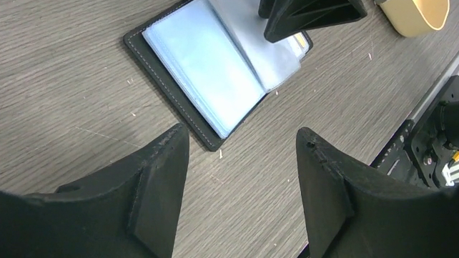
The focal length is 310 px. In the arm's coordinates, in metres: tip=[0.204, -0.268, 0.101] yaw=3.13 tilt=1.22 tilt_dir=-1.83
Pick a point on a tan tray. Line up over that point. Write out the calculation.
Tan tray: pixel (416, 9)
Going straight down, the gripper lands at: (174, 147)
Offset right in the picture: about 0.271 m
Offset up in the picture: about 0.174 m
Picture right, in the arm's axes = (cos(yaw), sin(yaw)) = (cos(3.13), sin(3.13)) = (-1.000, 0.012)
Picture up, in the arm's axes = (-sin(yaw), cos(yaw)) = (-0.012, -1.000)
Move = offset right * picture right + offset up * picture up = 0.271 * (-1.000, 0.012) + 0.174 * (-0.012, -1.000) = (-0.273, -0.171) m
Goal = tip + move = (0.204, -0.268) + (-0.273, -0.171) = (-0.069, -0.439) m
Distance to move = sqrt((-0.273)^2 + (-0.171)^2) = 0.322 m
Lined up before the move (within 0.02 m)? 0.322 >= 0.02, so no
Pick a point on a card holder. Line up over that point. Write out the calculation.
Card holder: pixel (149, 61)
Going straight down, the gripper lands at: (174, 147)
Offset right in the picture: about -0.027 m
Offset up in the picture: about 0.056 m
Picture right, in the arm's axes = (cos(yaw), sin(yaw)) = (cos(3.13), sin(3.13)) = (-1.000, 0.012)
Picture up, in the arm's axes = (-sin(yaw), cos(yaw)) = (-0.012, -1.000)
Move = offset right * picture right + offset up * picture up = -0.027 * (-1.000, 0.012) + 0.056 * (-0.012, -1.000) = (0.026, -0.056) m
Goal = tip + move = (0.204, -0.268) + (0.026, -0.056) = (0.230, -0.324) m
Distance to move = sqrt(0.026^2 + (-0.056)^2) = 0.062 m
Lined up before the move (within 0.02 m)? 0.062 >= 0.02, so no
